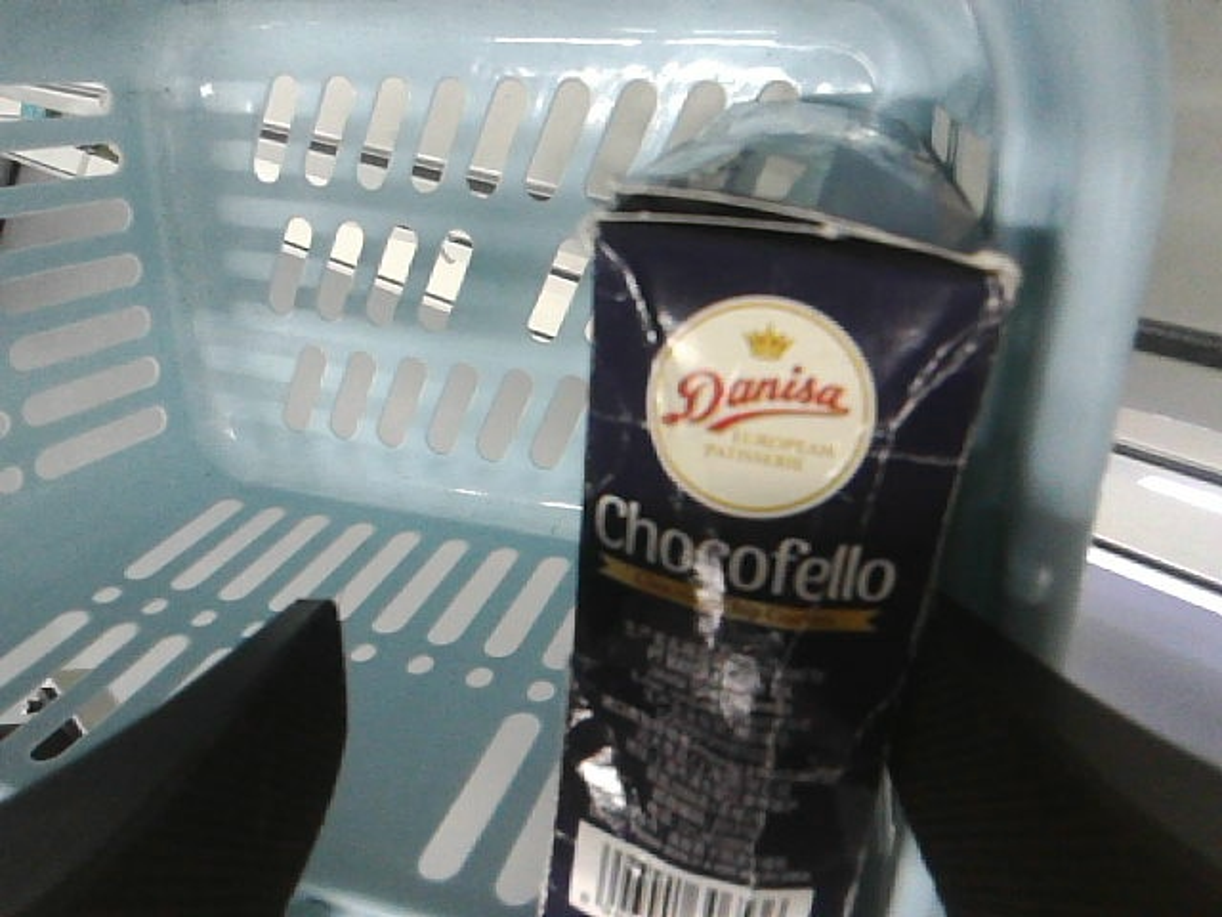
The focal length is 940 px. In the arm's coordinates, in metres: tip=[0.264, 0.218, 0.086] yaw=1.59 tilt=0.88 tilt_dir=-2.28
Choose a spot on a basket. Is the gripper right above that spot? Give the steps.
Basket: at (289, 383)
Where the gripper would land: (611, 660)
Offset right in the picture ≈ -0.201 m
Offset up in the picture ≈ 0.074 m
Picture right, in the arm's axes = (cos(yaw), sin(yaw)) = (cos(1.59), sin(1.59)) = (-0.019, 1.000)
Picture up, in the arm's axes = (-sin(yaw), cos(yaw)) = (-1.000, -0.019)
Move = offset right · picture right + offset up · picture up = -0.201 · (-0.019, 1.000) + 0.074 · (-1.000, -0.019) = (-0.070, -0.202) m
Goal = tip + move = (0.264, 0.218) + (-0.070, -0.202) = (0.194, 0.016) m
Length of the move = √((-0.070)² + (-0.202)²) = 0.214 m
Lined up (within 0.02 m)? 0.214 ≥ 0.02, so no
